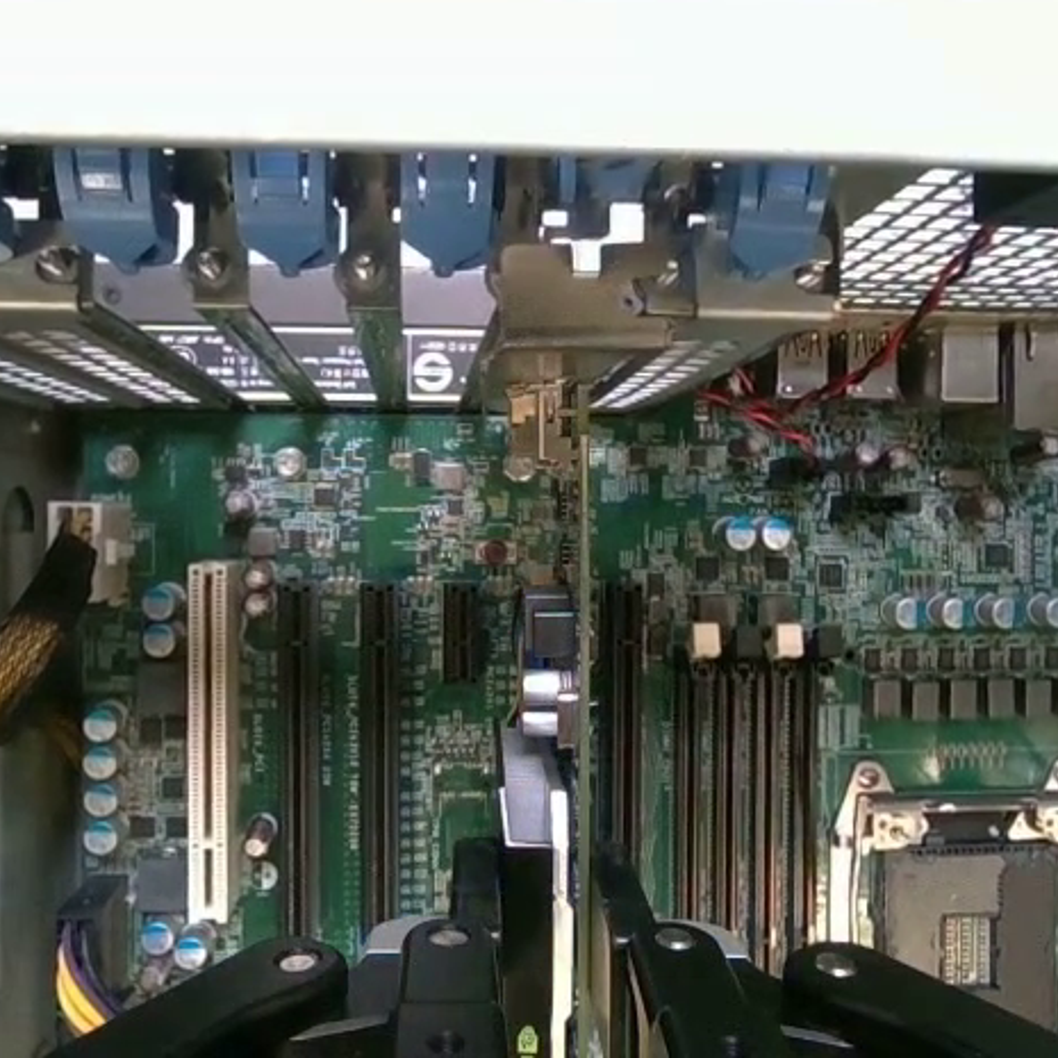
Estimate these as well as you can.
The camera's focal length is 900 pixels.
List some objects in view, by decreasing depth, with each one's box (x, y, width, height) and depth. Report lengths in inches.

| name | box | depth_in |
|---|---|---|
| black memory slot | [703, 662, 114, 312] | 9.2 |
| black memory slot | [671, 655, 43, 266] | 9.1 |
| black memory slot | [598, 582, 46, 280] | 9.0 |
| black memory slot | [359, 585, 41, 346] | 8.9 |
| black memory slot | [278, 582, 45, 355] | 8.8 |
| blue capacitor | [141, 582, 46, 41] | 8.7 |
| white PCI slot | [187, 562, 54, 362] | 8.5 |
| yellow wire | [57, 949, 48, 86] | 7.4 |
| blue plastic clip | [714, 164, 116, 114] | 4.3 |
| blue plastic clip | [400, 152, 96, 126] | 4.2 |
| blue plastic clip | [232, 150, 109, 125] | 4.2 |
| blue plastic clip | [52, 148, 125, 123] | 4.1 |

